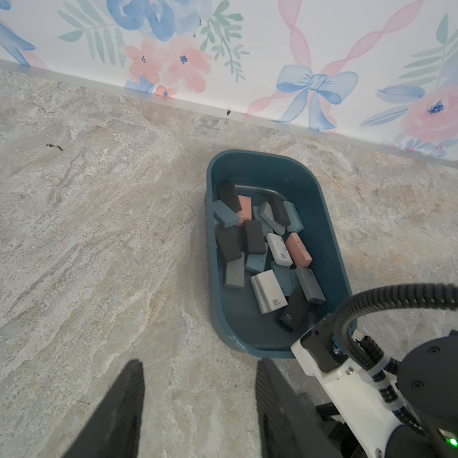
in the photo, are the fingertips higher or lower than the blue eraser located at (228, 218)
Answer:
Lower.
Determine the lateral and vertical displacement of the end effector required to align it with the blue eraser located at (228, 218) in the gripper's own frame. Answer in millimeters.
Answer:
35 millimeters right, 95 millimeters down.
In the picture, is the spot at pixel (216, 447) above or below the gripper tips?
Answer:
Below.
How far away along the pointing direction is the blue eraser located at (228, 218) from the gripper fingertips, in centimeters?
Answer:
26.8 centimeters.
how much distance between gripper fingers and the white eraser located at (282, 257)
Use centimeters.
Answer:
30.2 centimeters.
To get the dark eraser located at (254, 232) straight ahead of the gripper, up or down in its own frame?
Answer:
Down.
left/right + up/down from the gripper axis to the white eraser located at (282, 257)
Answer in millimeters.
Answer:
106 millimeters right, 138 millimeters down.
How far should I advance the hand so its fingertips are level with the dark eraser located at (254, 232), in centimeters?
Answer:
26.7 centimeters.
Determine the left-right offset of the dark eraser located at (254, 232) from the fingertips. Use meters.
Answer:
0.071 meters right.
